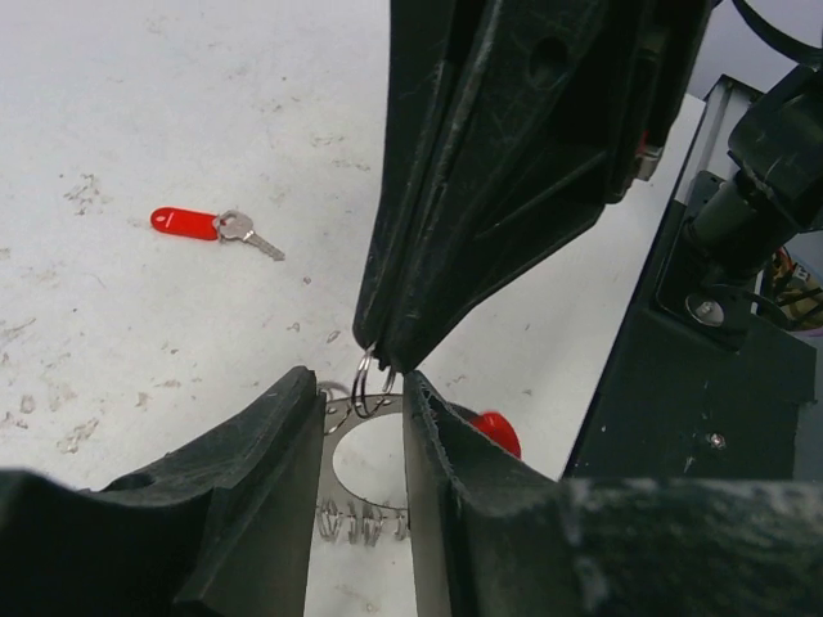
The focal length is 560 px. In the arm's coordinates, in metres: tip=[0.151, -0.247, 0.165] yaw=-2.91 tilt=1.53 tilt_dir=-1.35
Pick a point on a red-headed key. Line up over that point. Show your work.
Red-headed key: pixel (208, 225)
Spot straight below the gripper: (302, 536)
Offset right in the image ≈ -0.081 m
Offset up in the image ≈ 0.190 m
Image right, in the arm's axes = (cos(yaw), sin(yaw)) = (cos(-2.91), sin(-2.91)) = (-0.973, -0.230)
Image up, in the arm's axes = (-sin(yaw), cos(yaw)) = (0.230, -0.973)
Move = offset right × image right + offset up × image up = -0.081 × (-0.973, -0.230) + 0.190 × (0.230, -0.973) = (0.123, -0.166) m
Goal = tip + move = (0.151, -0.247) + (0.123, -0.166) = (0.274, -0.413) m
Distance to move = √(0.123² + (-0.166)²) = 0.207 m
Already lined up (within 0.02 m)? 0.207 ≥ 0.02, so no
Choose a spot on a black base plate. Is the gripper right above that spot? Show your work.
Black base plate: pixel (710, 386)
Spot straight below the gripper: (302, 536)
Offset right in the image ≈ 0.267 m
Offset up in the image ≈ 0.114 m
Image right, in the arm's axes = (cos(yaw), sin(yaw)) = (cos(-2.91), sin(-2.91)) = (-0.973, -0.230)
Image up, in the arm's axes = (-sin(yaw), cos(yaw)) = (0.230, -0.973)
Move = offset right × image right + offset up × image up = 0.267 × (-0.973, -0.230) + 0.114 × (0.230, -0.973) = (-0.234, -0.172) m
Goal = tip + move = (0.151, -0.247) + (-0.234, -0.172) = (-0.083, -0.419) m
Distance to move = √((-0.234)² + (-0.172)²) = 0.290 m
Lined up (within 0.02 m)? 0.290 ≥ 0.02, so no
